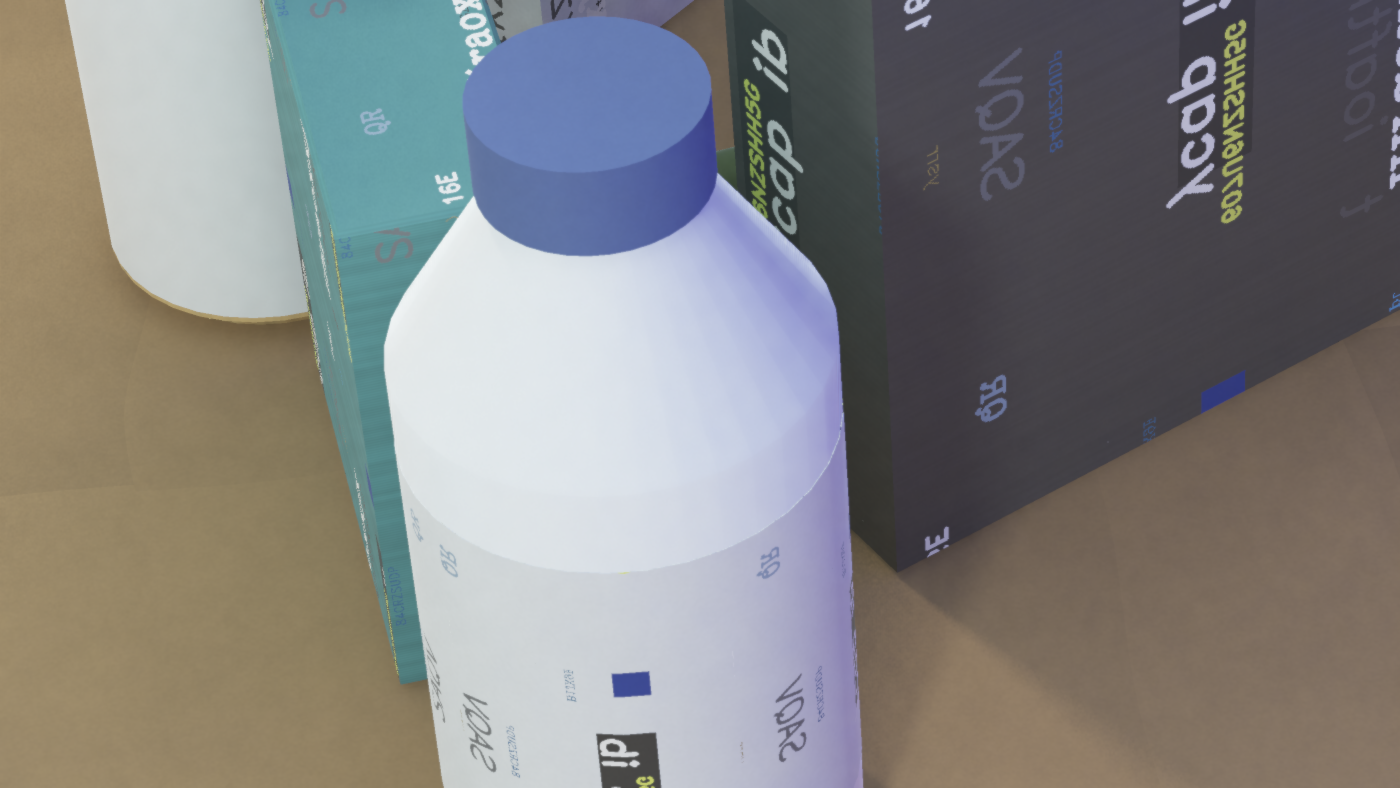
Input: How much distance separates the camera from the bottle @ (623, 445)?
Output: 56.2 cm
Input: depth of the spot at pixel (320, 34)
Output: 64.3 cm
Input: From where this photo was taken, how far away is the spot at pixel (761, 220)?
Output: 58.0 cm
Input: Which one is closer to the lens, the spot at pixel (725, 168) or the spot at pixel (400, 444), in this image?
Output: the spot at pixel (400, 444)
